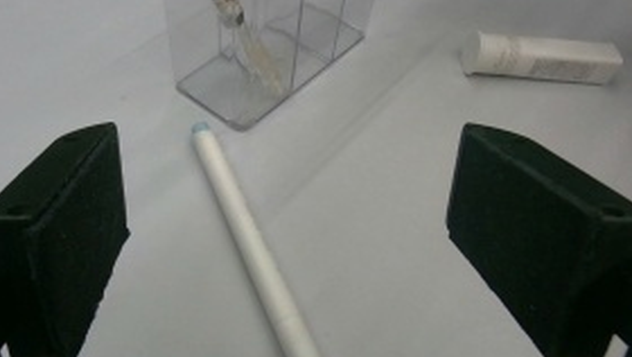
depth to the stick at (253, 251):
0.221m.
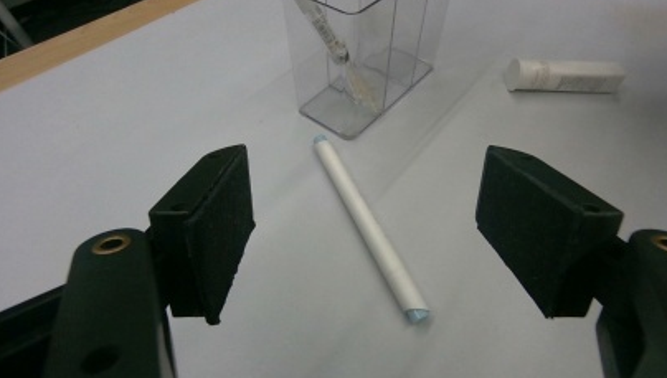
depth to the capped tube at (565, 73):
0.289m.
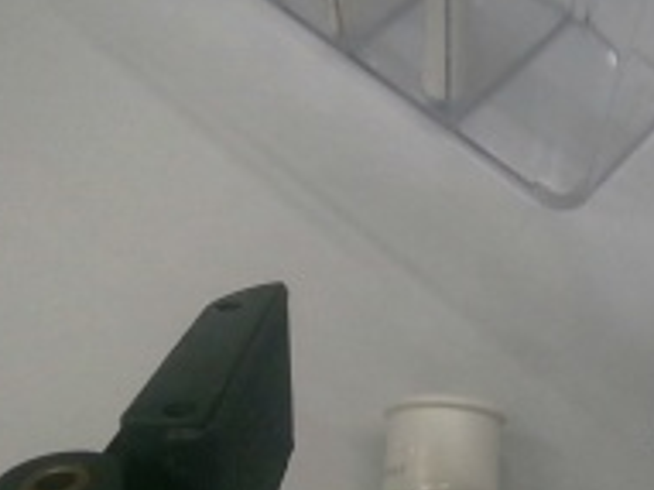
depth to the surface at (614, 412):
0.166m.
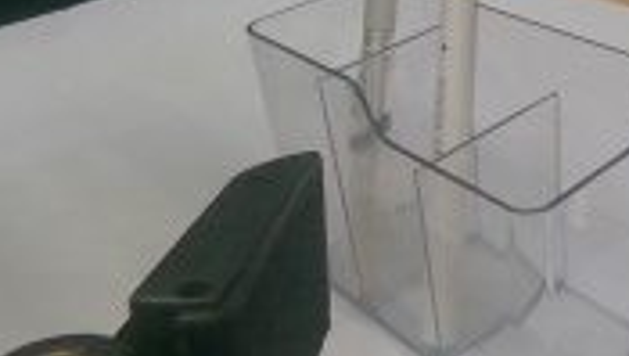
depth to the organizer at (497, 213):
0.188m.
